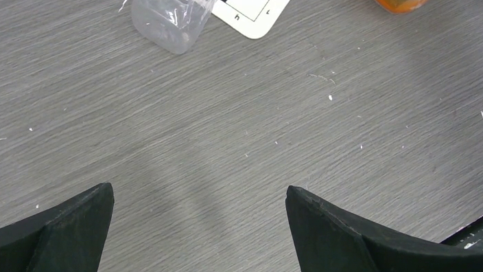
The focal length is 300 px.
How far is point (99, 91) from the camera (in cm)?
29.2
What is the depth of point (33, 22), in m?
0.293
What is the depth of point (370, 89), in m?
0.327
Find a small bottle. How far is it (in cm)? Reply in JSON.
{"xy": [170, 10], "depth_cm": 25.0}
